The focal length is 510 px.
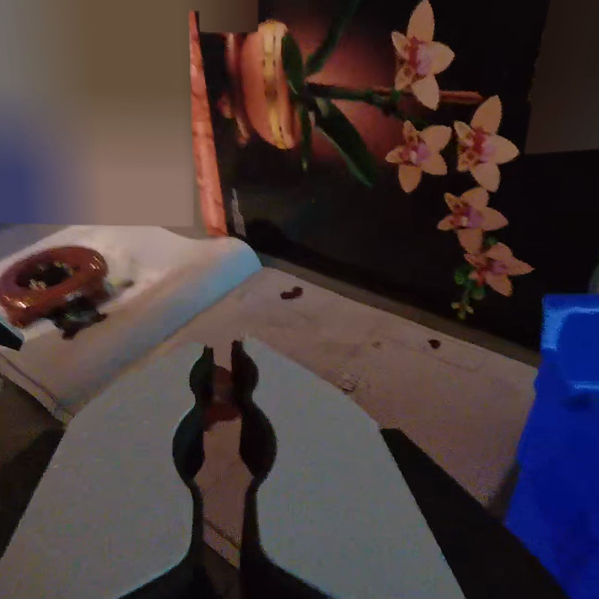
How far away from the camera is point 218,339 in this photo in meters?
0.30

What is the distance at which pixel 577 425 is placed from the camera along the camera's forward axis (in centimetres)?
12.7

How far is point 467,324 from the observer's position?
30.6 centimetres

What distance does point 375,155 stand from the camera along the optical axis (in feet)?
0.95

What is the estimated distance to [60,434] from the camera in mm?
85
